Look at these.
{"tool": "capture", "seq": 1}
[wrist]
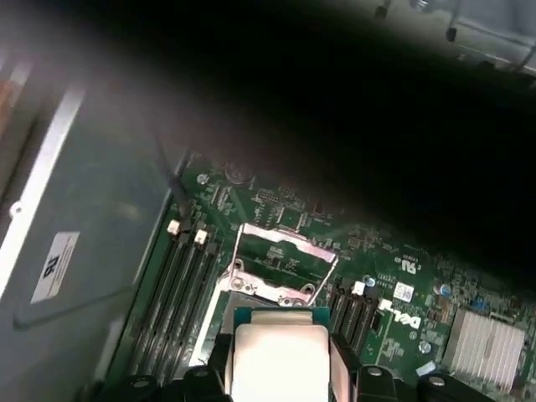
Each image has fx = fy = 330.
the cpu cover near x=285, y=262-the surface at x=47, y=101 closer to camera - The surface at x=47, y=101.
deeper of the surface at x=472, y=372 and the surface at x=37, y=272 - The surface at x=472, y=372.
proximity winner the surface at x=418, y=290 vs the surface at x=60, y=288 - The surface at x=60, y=288.
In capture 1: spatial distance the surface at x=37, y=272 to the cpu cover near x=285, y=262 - 0.156 m.
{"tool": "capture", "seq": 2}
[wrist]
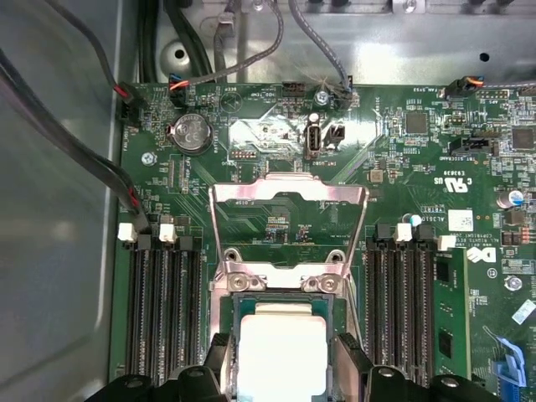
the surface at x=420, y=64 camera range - 0.198 m.
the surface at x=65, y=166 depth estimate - 0.138 m.
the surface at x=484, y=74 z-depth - 0.197 m.
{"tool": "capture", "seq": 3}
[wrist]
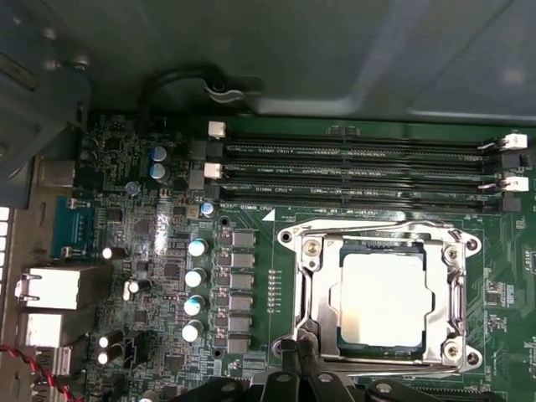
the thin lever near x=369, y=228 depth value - 0.165 m.
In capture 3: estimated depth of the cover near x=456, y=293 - 0.159 m.
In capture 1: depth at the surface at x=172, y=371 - 0.237 m.
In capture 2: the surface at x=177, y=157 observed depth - 0.181 m.
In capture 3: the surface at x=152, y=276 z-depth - 0.169 m.
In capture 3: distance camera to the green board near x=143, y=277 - 0.169 m.
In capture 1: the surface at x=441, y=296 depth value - 0.240 m.
